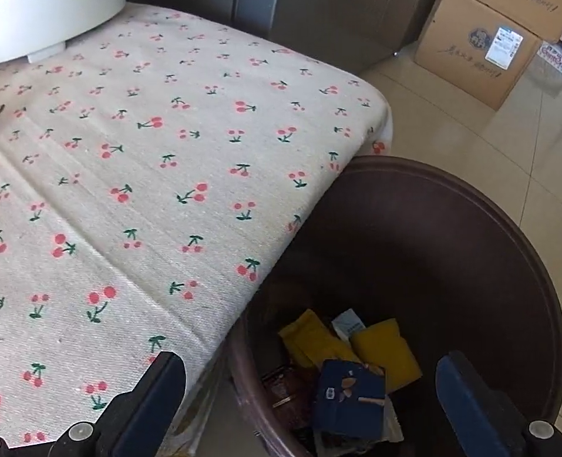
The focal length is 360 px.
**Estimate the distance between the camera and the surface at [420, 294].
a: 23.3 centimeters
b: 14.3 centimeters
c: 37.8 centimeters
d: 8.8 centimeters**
c

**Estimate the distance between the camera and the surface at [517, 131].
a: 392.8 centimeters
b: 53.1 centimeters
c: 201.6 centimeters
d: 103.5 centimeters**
d

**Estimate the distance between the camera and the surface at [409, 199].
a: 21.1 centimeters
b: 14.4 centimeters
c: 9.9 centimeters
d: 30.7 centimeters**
d

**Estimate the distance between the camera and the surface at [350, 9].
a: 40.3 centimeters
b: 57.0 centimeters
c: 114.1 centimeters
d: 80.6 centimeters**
b

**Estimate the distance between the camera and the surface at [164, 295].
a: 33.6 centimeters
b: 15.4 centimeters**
b

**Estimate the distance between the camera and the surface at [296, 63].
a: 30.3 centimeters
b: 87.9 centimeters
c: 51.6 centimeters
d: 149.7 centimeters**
a

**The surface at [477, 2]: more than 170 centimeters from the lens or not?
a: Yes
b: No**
b

